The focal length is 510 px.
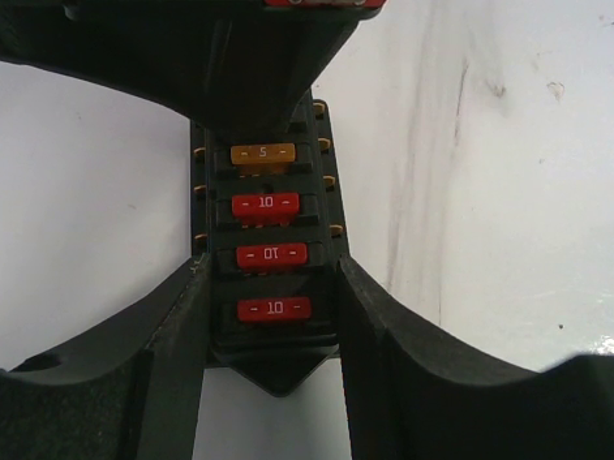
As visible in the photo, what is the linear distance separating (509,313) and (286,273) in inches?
3.07

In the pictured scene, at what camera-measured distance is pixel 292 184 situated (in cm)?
15.7

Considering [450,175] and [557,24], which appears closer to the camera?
[450,175]

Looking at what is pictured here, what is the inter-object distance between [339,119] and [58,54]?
120mm

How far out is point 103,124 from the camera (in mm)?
193

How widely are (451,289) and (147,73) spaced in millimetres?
119

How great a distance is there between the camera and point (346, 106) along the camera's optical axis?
0.20 metres

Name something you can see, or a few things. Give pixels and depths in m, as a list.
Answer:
- fuse box [271,230]: 0.152 m

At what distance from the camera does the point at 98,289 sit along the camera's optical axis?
170 millimetres

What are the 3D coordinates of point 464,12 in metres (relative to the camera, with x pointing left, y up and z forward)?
(-0.068, 0.094, 0.220)

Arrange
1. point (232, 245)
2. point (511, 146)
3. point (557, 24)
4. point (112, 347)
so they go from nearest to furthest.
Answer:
point (112, 347), point (232, 245), point (511, 146), point (557, 24)

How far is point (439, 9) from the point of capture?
0.22 meters

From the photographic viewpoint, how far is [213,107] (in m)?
0.12

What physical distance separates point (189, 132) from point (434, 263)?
3.85 inches

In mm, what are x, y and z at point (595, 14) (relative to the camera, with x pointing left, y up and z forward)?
(-123, 92, 221)

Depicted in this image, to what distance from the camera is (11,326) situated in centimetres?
16.4

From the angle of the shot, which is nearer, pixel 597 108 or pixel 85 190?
pixel 85 190

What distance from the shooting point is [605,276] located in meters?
0.18
